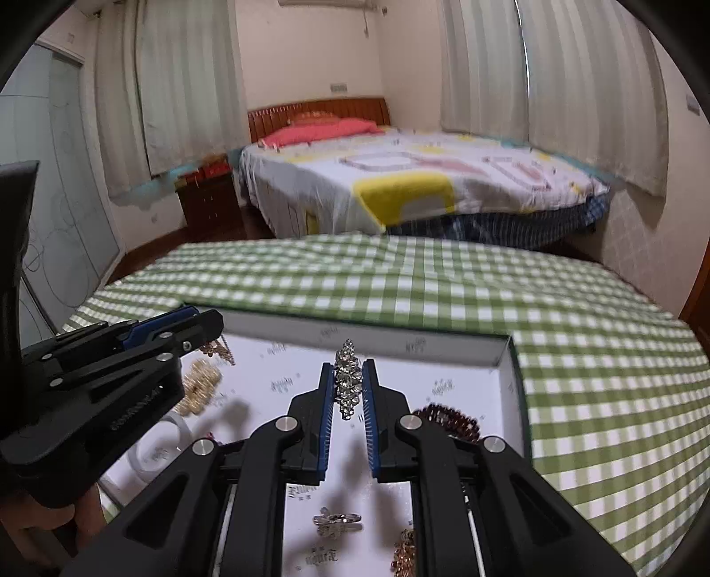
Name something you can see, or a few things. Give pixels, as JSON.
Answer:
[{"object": "white bangle", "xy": [155, 444]}, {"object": "dark red bead bracelet", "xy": [448, 420]}]

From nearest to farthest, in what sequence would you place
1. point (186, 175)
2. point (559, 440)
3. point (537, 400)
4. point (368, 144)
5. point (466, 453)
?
1. point (466, 453)
2. point (559, 440)
3. point (537, 400)
4. point (368, 144)
5. point (186, 175)

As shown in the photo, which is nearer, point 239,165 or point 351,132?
point 351,132

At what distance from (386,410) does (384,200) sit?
0.43 metres

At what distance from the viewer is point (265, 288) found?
0.33m

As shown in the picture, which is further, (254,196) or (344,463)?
(254,196)

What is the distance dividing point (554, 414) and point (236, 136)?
2439 mm

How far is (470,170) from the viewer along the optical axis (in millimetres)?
561

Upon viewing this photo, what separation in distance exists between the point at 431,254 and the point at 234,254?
0.31 metres

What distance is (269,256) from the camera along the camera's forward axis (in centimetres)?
39.4

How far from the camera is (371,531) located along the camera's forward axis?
11.7 cm

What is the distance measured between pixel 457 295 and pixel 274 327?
0.609 feet

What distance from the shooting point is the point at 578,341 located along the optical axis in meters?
0.20

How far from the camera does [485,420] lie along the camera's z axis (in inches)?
6.42

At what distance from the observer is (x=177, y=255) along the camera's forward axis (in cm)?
51.3

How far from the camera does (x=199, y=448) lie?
0.200 feet

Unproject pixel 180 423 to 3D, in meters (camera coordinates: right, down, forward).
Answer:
(-0.133, 0.095, 0.174)

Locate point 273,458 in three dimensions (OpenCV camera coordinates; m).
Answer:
(-0.019, 0.040, 0.062)
